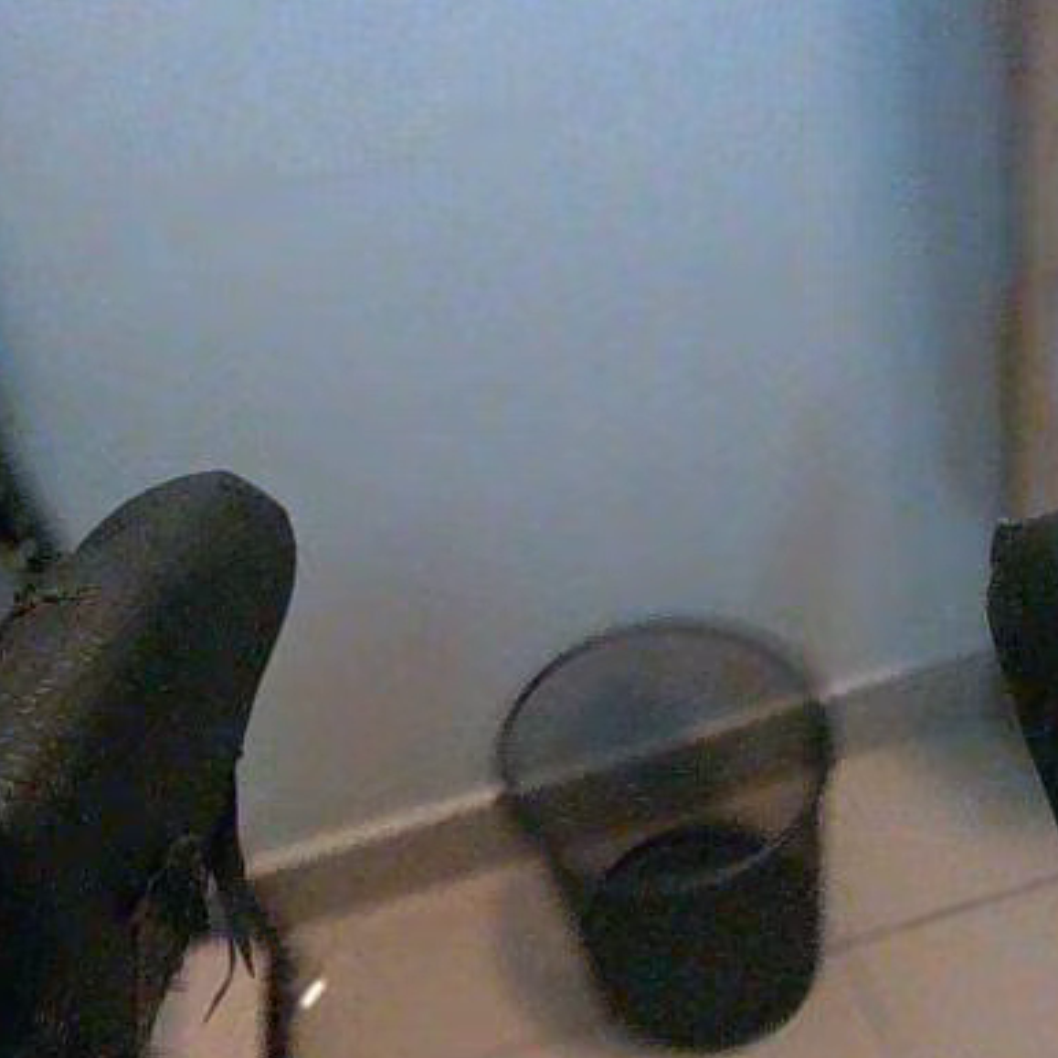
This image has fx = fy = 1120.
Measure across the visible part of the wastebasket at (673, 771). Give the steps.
Real size ≈ 32.6 cm
Opposite edges: (605, 635), (793, 1007)
Size in the image = √((793 - 605)² + (1007 - 635)²) = 417 px
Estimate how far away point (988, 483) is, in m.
0.92
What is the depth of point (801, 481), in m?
0.90
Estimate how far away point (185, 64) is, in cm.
70.1
